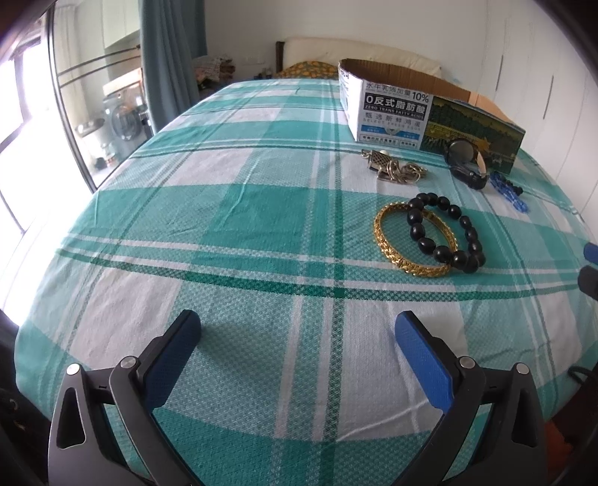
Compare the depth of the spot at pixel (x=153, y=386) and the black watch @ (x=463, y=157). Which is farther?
the black watch @ (x=463, y=157)
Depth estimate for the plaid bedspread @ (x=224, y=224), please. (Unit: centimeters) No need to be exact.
16cm
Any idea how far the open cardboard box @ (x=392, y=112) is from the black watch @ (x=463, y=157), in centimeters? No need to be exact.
11cm
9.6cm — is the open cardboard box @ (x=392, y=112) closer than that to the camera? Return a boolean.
false
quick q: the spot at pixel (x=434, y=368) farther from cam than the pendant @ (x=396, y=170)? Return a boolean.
false
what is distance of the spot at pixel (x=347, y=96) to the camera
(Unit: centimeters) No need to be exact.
25cm
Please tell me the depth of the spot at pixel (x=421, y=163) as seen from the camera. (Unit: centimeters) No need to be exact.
23cm
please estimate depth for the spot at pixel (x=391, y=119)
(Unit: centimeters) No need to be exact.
22cm
